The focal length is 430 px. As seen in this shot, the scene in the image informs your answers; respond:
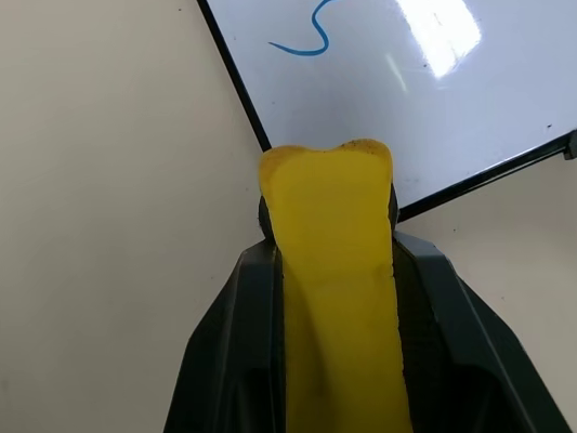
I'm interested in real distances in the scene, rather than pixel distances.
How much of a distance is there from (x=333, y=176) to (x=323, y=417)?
46 mm

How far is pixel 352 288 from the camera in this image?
0.081m

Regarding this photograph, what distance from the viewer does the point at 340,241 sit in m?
0.085

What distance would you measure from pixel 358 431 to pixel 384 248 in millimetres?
34

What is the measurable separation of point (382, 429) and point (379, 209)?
0.137ft

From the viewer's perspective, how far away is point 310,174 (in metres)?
0.089

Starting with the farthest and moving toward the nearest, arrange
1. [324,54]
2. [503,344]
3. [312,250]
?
1. [324,54]
2. [312,250]
3. [503,344]

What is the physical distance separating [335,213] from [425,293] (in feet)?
0.084

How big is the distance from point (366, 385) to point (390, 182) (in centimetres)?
4.1

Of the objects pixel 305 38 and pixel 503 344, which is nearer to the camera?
pixel 503 344

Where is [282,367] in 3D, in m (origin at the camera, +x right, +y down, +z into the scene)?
(-0.001, 0.025, 0.069)

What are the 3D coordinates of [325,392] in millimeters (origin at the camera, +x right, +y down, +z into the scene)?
(7, 32, 79)

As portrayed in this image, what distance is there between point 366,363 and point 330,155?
42mm

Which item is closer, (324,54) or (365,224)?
(365,224)

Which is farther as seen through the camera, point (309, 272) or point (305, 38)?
point (305, 38)

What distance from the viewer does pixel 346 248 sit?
0.085m

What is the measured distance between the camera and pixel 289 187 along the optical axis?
3.50 inches

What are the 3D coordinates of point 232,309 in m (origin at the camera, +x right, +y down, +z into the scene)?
(-0.009, 0.015, 0.070)

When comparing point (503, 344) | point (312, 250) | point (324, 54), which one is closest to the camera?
point (503, 344)

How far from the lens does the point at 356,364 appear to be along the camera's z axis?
7.8cm

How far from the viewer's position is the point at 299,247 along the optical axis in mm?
85

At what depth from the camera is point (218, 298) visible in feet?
0.244

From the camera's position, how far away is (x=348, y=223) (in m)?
0.087
